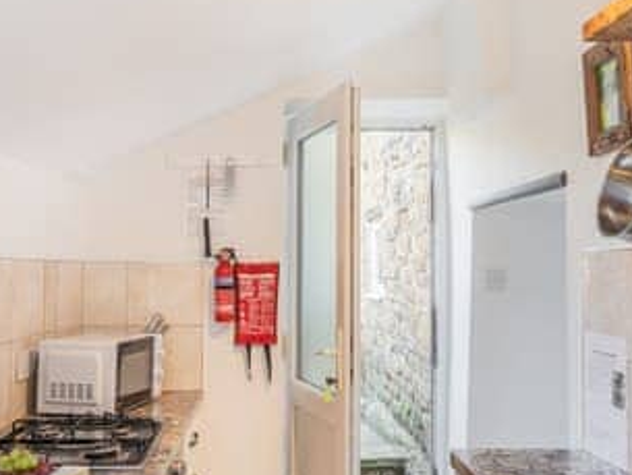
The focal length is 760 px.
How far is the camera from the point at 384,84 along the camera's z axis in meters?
3.43

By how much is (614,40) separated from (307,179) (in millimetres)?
1827

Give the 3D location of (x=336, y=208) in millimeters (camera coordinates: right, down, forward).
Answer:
(82, -98, 2756)

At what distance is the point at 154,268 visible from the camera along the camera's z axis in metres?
3.17

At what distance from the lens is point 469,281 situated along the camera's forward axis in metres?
3.06

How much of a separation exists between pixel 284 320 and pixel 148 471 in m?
1.36

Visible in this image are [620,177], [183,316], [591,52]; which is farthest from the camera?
[183,316]

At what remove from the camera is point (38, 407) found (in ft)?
8.48

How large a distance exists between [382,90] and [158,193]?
105cm

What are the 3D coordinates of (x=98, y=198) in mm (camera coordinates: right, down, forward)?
(-827, -138, 3200)

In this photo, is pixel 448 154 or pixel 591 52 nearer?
pixel 591 52

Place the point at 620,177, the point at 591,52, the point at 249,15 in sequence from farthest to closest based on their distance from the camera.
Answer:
the point at 249,15, the point at 591,52, the point at 620,177

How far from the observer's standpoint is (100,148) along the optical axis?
293cm

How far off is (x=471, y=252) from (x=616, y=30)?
1.63 m

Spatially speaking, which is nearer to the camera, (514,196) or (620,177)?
(620,177)

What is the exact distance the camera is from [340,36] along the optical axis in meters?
2.97

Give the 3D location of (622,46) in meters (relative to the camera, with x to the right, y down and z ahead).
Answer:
(0.73, -0.45, 1.78)

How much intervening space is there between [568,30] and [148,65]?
1200mm

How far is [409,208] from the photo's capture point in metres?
3.62

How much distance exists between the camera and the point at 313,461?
9.60 ft

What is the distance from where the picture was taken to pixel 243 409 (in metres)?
3.11

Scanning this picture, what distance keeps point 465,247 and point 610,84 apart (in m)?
1.41

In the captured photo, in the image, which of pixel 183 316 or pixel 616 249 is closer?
pixel 616 249
